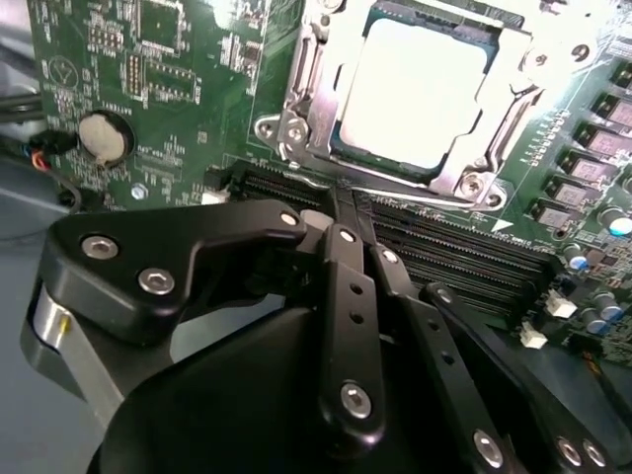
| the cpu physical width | 1.7 inches |
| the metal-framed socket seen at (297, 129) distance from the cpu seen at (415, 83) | 1.8 inches |
